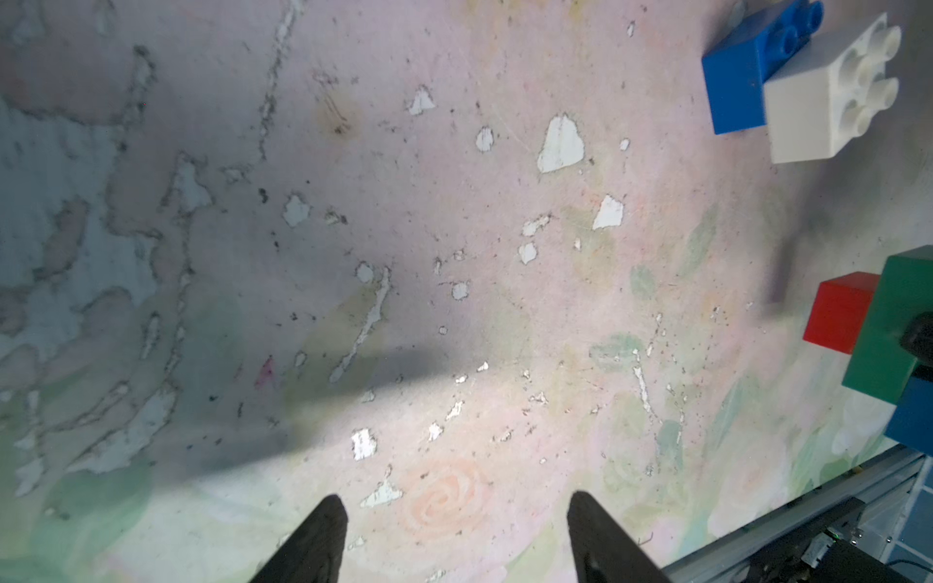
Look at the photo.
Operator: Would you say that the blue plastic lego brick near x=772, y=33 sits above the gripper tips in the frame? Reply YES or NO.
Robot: YES.
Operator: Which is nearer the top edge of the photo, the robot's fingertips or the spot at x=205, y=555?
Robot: The robot's fingertips.
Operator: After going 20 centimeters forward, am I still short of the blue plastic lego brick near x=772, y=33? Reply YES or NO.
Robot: NO.
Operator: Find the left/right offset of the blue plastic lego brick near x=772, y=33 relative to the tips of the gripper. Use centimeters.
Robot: 11.5 right
